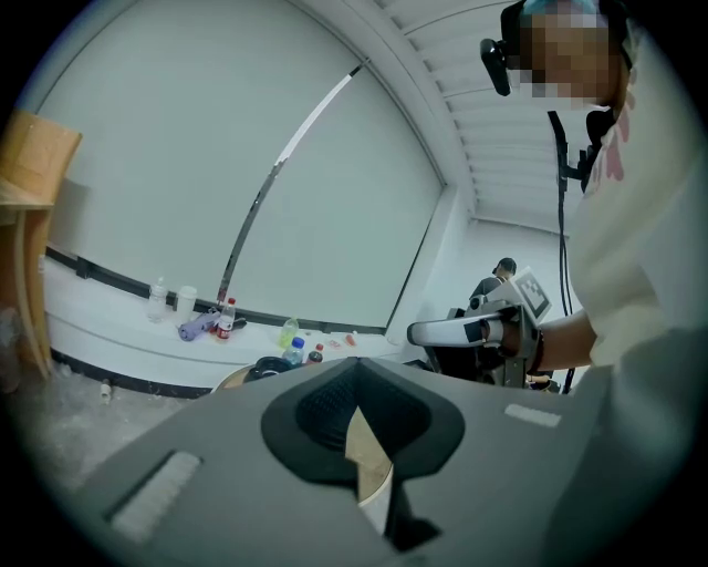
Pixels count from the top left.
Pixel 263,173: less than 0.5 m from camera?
no
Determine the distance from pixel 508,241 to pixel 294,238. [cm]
305.6 cm
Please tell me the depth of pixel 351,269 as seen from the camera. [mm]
1304 mm
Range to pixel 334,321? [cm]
135.1 cm
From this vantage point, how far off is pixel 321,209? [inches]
39.0 in
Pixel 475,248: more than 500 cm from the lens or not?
no
